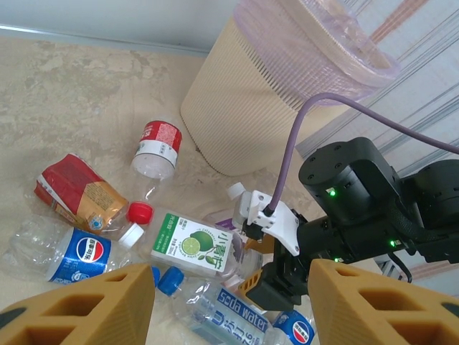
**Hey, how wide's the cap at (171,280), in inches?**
0.9

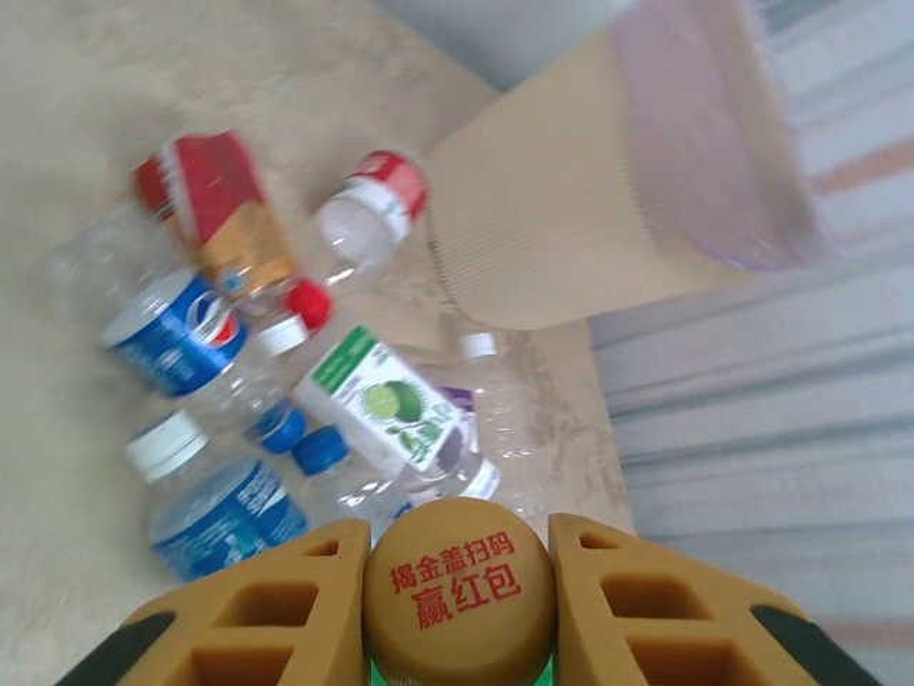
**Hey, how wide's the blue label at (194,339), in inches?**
2.1

